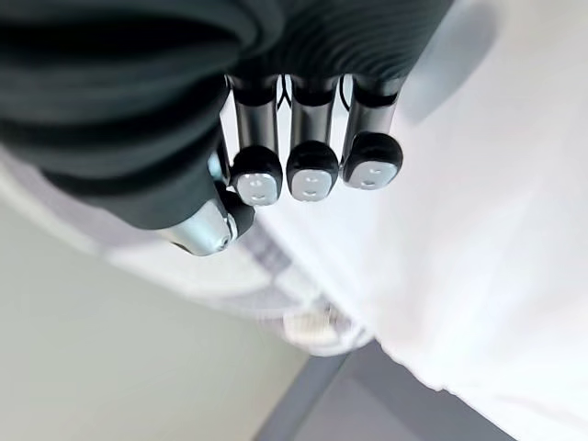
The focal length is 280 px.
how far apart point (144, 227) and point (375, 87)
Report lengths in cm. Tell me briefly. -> ~8.4 centimetres
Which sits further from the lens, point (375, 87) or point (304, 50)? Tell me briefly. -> That would be point (375, 87).
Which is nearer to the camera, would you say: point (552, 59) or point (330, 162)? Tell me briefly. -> The closer one is point (330, 162).
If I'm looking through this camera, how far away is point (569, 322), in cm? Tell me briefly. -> I'd estimate 18.9 centimetres.
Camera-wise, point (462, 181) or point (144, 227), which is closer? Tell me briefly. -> Point (144, 227) is nearer.
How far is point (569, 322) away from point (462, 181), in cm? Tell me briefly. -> I get 12.5 centimetres.
